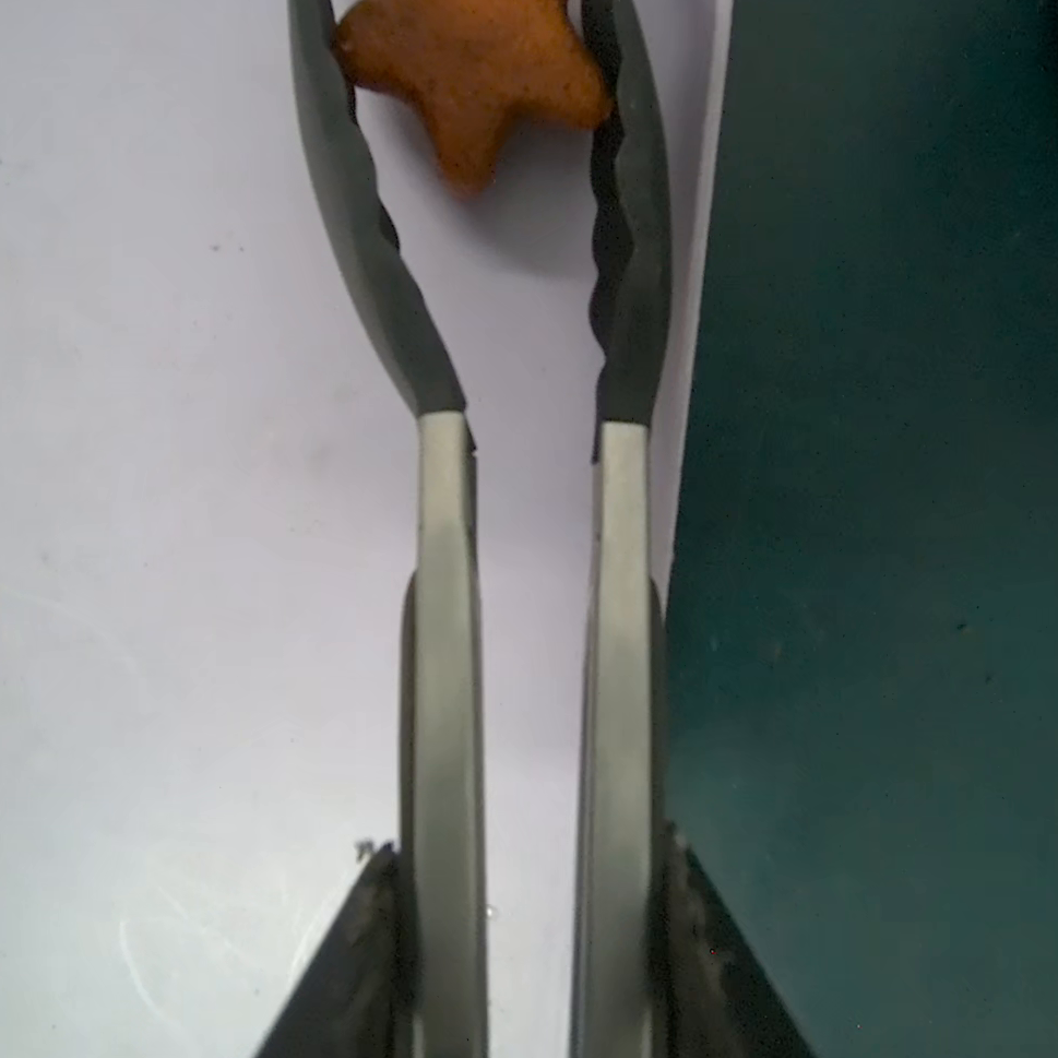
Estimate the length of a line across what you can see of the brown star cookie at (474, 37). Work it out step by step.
Actual size ≈ 4.6 cm
Opposite edges: (348, 9), (597, 66)
Size in pixels = √((597 − 348)² + (66 − 9)²) = 255 px
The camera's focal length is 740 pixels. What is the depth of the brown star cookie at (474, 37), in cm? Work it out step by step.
Depth = focal length × actual size / size in pixels = 740 × 4.6 / 255 = 13.3 cm
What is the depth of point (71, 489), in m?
0.159
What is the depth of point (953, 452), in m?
0.156
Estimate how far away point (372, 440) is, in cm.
15.7
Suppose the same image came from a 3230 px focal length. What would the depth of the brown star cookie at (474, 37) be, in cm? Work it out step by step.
Depth = focal length × actual size / size in pixels = 3230 × 4.6 / 255 = 58.3 cm
